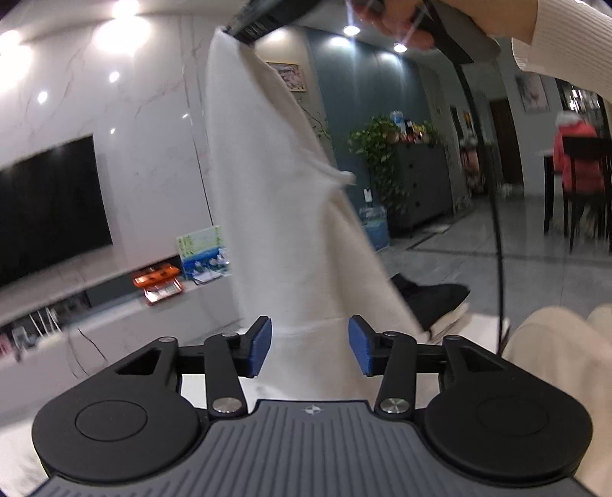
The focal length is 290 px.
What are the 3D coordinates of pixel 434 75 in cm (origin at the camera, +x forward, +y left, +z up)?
(374.2, -202.9, 295.6)

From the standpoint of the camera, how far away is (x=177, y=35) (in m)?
1.522

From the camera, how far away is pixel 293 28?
7.167 ft

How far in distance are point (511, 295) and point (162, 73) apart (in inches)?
102.36

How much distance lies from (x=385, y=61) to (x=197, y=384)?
12.631ft

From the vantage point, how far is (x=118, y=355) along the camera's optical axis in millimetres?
1260

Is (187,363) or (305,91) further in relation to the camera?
(305,91)

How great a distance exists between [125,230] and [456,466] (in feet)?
6.174

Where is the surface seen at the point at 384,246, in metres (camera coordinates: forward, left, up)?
(2.549, -0.662, 0.067)

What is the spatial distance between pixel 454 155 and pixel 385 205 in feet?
7.348

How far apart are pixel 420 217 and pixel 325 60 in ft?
6.199

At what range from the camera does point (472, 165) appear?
4160mm

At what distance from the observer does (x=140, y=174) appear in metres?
1.520

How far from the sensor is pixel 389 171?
254.7 cm

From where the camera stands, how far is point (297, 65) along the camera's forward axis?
2216 mm

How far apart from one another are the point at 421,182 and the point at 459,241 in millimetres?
821

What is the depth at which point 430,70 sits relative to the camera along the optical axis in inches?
145.00

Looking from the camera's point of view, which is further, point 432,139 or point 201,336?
point 432,139

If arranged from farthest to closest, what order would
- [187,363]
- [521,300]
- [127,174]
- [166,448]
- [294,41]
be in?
[294,41], [127,174], [521,300], [187,363], [166,448]

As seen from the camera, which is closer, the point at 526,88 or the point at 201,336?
the point at 201,336

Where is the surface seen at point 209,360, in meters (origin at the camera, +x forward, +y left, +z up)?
(0.080, 0.032, -0.033)

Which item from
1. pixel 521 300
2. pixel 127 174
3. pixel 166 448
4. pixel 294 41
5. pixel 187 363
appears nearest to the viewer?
pixel 166 448

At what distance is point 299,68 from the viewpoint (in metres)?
2.226
